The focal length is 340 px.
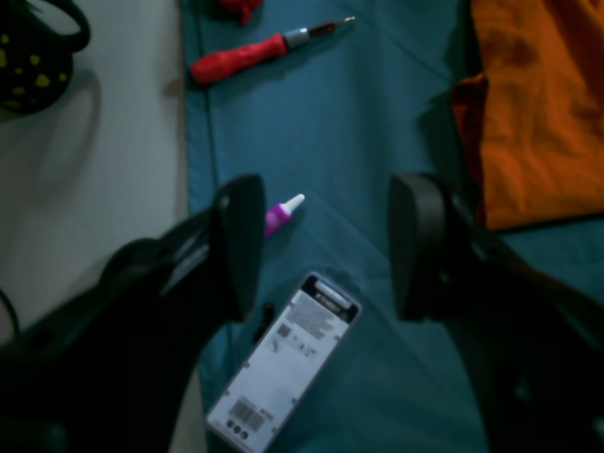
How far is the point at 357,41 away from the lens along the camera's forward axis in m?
0.284

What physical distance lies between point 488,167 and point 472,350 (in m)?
0.198

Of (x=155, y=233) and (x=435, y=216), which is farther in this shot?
(x=155, y=233)

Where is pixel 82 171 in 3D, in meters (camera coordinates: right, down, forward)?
(-0.186, -0.047, 0.314)

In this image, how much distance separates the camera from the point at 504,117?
0.239 metres

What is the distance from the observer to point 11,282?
31.2cm

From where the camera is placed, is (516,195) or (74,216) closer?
(516,195)

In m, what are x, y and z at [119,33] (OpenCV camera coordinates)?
(-0.162, -0.173, 0.325)

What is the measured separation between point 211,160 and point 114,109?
0.333ft

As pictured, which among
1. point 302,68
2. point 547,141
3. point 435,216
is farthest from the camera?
point 302,68

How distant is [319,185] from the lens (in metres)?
0.275

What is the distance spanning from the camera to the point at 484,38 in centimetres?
24.6

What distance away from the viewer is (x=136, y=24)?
323 millimetres

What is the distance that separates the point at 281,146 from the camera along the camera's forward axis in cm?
28.5

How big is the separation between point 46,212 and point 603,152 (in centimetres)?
44.8

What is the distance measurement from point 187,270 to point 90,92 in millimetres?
317

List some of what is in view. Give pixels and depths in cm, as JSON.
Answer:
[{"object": "red screwdriver", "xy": [262, 49], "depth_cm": 28.4}, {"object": "small purple-and-white tube", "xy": [282, 211], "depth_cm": 26.2}, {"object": "white labelled pack", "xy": [284, 371], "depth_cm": 24.1}]

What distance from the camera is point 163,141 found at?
30.4 cm
